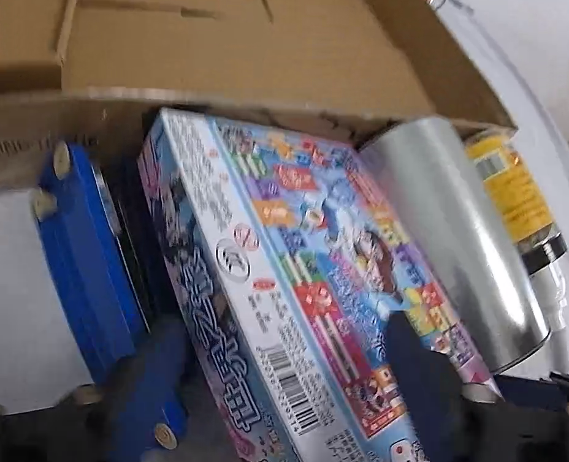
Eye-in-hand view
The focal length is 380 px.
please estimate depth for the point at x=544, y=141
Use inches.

Close to 19.8 in.

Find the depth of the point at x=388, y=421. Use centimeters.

About 12.0 cm.

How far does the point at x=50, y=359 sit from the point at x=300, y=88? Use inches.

The distance is about 9.7 in.

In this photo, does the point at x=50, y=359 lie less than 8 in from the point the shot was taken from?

yes

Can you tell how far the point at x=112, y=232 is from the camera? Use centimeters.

13.6 cm or so.

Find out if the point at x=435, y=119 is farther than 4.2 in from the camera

yes

